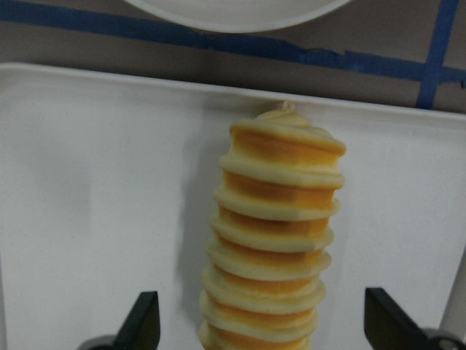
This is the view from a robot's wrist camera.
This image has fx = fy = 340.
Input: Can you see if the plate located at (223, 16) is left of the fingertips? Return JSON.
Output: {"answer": true}
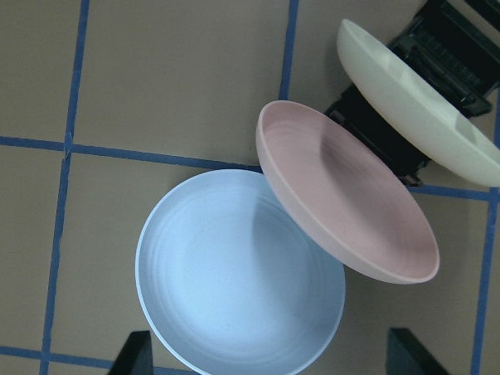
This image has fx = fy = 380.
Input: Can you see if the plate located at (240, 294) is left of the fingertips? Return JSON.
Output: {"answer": true}
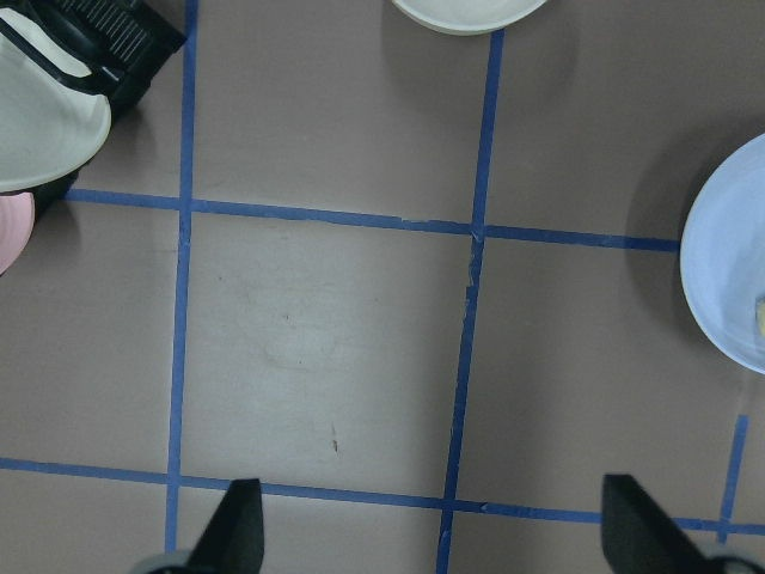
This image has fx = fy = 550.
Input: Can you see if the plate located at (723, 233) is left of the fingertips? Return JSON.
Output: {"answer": false}
